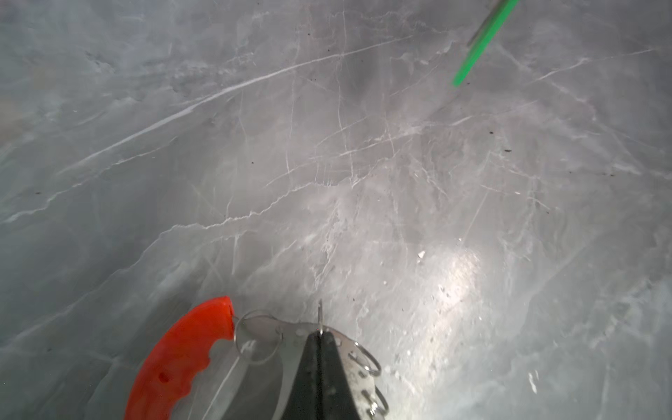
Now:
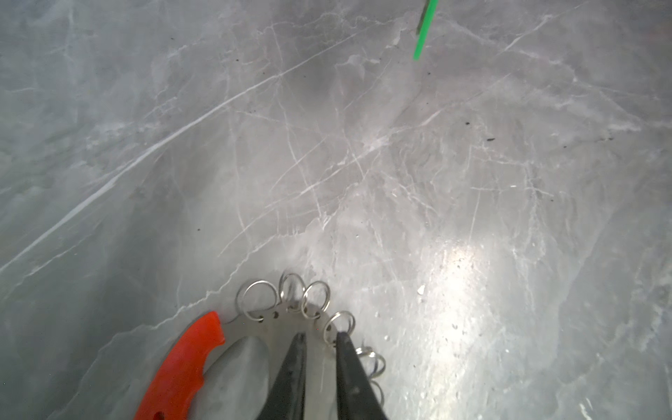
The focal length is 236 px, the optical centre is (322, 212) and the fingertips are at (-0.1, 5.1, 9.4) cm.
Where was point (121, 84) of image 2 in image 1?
[210, 31]
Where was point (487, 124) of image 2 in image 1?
[508, 137]
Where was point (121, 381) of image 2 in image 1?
[173, 260]
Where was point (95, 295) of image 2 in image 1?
[163, 192]
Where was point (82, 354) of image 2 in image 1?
[147, 233]
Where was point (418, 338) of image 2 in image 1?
[410, 290]
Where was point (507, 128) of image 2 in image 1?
[524, 145]
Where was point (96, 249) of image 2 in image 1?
[169, 157]
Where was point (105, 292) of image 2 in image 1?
[171, 192]
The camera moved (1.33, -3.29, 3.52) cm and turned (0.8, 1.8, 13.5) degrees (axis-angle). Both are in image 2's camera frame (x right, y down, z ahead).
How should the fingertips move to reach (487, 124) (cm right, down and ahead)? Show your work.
Match in image 1: (508, 137)
Lens distortion: small
With the camera's turn undone = (508, 137) rotated by (-0.8, -1.8, -13.5) degrees = (474, 103)
Shift in y = 103 - 124 = -21 px
Pixels from centre = 103 - 212 = -109 px
Depth = (focal length * move down - pixels from centre * move ahead) / shift = (236 * (-3.29) - (-109) * 3.52) / (-21) = (-776.44 - (-383.68)) / (-21) = -392.76 / (-21) = 18.7 cm
Right of the camera ~ 13.2 cm
Down from the camera ~ -6.6 cm
From the fingertips = (right, down, depth) - fingertips = (13.2, -6.6, 18.7) - (-0.1, 5.1, 9.4) = (13.3, -11.7, 9.3) cm
Between the fingers? no
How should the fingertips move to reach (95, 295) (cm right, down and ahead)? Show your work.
Match in image 1: (163, 192)
Lens distortion: small, but non-square pixels can throw off triangulation
Depth by eye ~ 15.8 cm
Right of the camera ~ -15.3 cm
Down from the camera ~ 5.2 cm
From the fingertips = (right, down, depth) - fingertips = (-15.3, 5.2, 15.8) - (-0.1, 5.1, 9.4) = (-15.2, 0.1, 6.4) cm
Between the fingers? no
